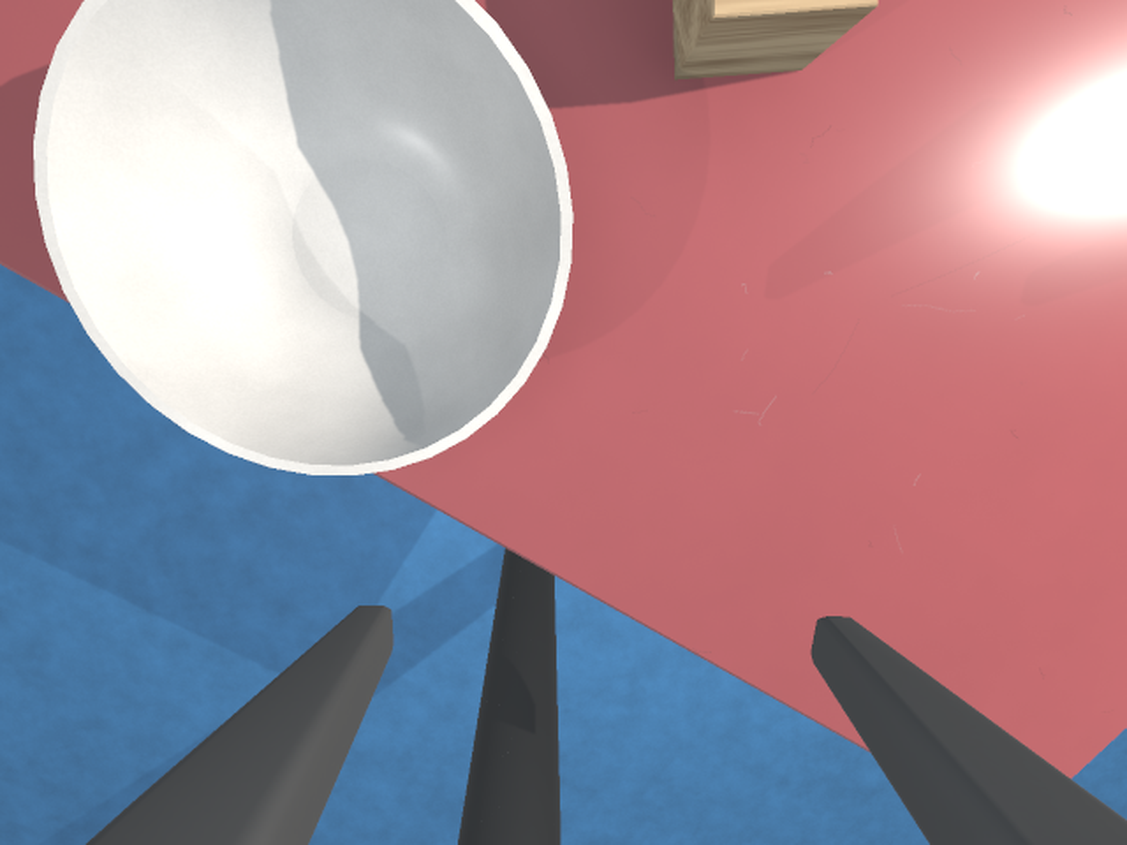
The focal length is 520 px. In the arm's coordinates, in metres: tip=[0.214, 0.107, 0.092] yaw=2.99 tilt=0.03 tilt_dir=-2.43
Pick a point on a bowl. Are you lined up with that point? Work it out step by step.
Bowl: pixel (305, 219)
Where the gripper would land: (573, 445)
Offset right in the picture ≈ -0.091 m
Offset up in the picture ≈ 0.076 m
Picture right, in the arm's axes = (cos(yaw), sin(yaw)) = (cos(2.99), sin(2.99)) = (-0.989, 0.151)
Picture up, in the arm's axes = (-sin(yaw), cos(yaw)) = (-0.151, -0.989)
Move = offset right * picture right + offset up * picture up = -0.091 * (-0.989, 0.151) + 0.076 * (-0.151, -0.989) = (0.079, -0.089) m
Target = tip + move = (0.214, 0.107) + (0.079, -0.089) = (0.293, 0.018) m
Distance to move = sqrt(0.079^2 + (-0.089)^2) = 0.119 m
Lined up (within 0.02 m)? 0.119 >= 0.02, so no
